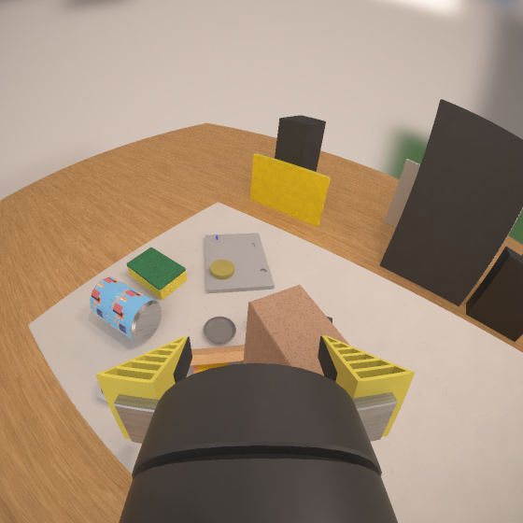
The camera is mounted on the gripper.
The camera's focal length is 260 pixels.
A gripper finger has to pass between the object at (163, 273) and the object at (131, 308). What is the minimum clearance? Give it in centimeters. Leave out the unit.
3.3
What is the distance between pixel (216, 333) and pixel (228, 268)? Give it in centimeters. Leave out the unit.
14.2
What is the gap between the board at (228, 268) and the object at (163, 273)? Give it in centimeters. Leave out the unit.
3.9
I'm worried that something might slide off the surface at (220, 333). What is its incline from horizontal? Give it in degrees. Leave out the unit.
0
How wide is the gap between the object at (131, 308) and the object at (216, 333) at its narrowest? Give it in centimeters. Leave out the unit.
7.3
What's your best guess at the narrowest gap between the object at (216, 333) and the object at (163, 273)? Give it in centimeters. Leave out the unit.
9.9
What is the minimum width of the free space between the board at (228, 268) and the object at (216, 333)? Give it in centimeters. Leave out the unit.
6.1
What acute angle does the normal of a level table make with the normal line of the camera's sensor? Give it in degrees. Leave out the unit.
49
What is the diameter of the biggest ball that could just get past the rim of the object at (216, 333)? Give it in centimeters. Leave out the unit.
5.1
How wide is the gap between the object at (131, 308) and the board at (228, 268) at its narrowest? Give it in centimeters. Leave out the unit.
9.9
